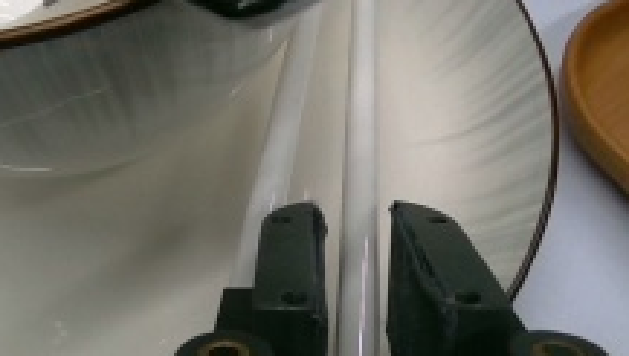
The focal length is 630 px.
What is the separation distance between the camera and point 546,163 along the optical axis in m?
0.122

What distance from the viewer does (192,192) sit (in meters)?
0.143

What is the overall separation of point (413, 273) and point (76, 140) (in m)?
0.056

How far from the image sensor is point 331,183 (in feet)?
0.459

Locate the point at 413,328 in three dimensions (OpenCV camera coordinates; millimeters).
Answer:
(13, 20, 84)

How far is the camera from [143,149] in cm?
11.2

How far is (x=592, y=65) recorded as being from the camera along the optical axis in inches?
6.70

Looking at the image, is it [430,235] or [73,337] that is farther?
[73,337]

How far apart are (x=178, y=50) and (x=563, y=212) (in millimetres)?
102

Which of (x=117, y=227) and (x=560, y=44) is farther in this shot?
(x=560, y=44)

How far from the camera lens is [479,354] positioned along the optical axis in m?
0.073

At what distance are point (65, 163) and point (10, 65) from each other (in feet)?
0.096

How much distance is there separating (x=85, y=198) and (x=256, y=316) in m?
0.082

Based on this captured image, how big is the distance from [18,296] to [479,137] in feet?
0.345

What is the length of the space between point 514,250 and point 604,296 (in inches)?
1.62

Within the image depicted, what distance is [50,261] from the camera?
13.4 cm

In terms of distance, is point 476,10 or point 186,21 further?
point 476,10

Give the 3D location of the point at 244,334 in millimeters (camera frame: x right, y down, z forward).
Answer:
(-8, 18, 72)

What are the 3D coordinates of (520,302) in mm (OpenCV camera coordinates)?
(45, 27, 138)

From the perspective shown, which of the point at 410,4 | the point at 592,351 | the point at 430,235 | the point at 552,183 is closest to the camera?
the point at 592,351

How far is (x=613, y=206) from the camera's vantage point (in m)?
0.153

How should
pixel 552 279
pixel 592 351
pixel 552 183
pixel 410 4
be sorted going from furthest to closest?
pixel 410 4
pixel 552 279
pixel 552 183
pixel 592 351

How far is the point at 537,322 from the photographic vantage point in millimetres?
136
